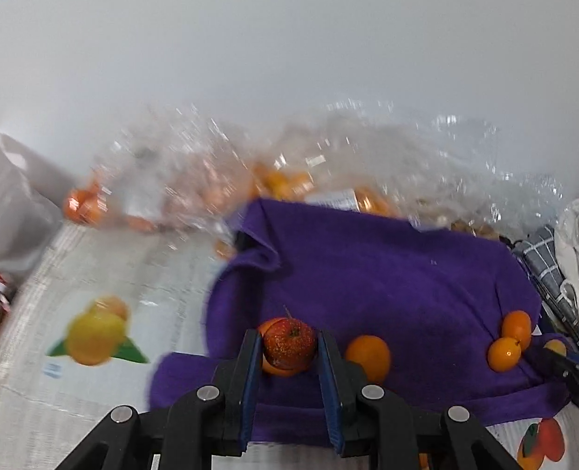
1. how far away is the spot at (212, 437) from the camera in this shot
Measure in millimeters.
60mm or so.
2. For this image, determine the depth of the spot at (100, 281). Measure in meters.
Maybe 0.214m.
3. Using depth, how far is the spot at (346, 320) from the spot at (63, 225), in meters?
It comes to 0.332m.
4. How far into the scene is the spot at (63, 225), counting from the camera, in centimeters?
26.6cm.
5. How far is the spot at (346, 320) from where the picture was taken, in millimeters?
It's 218mm away.
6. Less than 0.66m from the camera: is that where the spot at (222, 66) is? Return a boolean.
True
